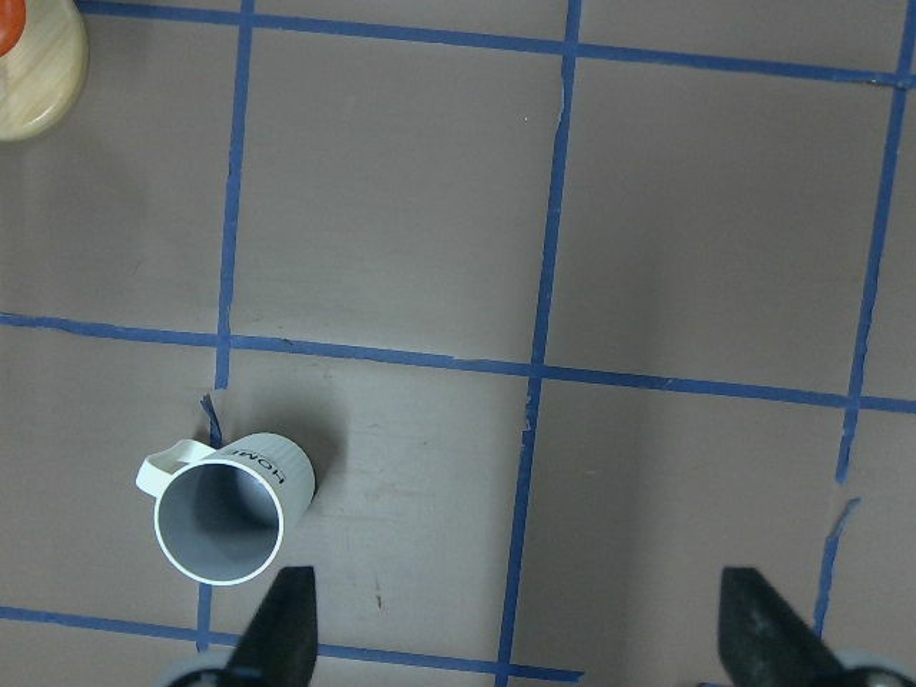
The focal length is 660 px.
Input: From the camera, how far is the cup in centimeters?
Output: approximately 51.0 cm
Input: gripper to the cup: go left or go right?
Output: left
